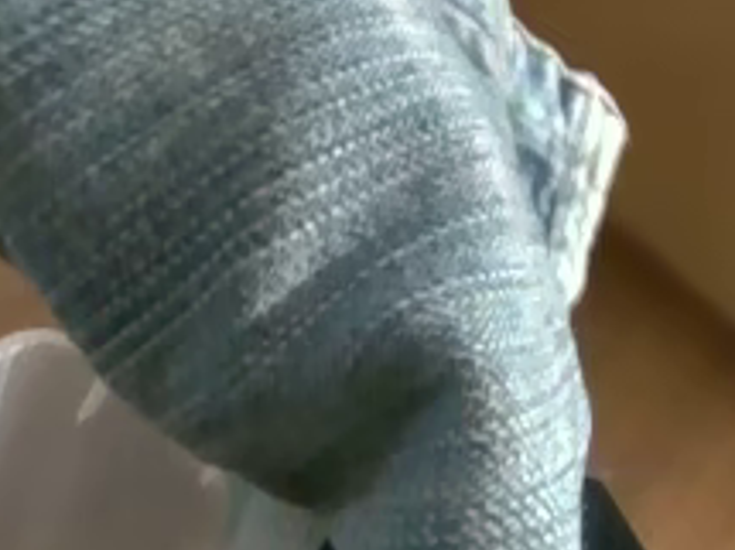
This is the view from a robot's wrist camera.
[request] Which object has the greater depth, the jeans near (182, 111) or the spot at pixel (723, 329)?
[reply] spot at pixel (723, 329)
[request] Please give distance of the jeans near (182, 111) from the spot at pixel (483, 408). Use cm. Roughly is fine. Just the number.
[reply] 3
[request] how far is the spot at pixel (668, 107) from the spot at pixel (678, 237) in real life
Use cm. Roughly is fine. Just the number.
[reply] 12
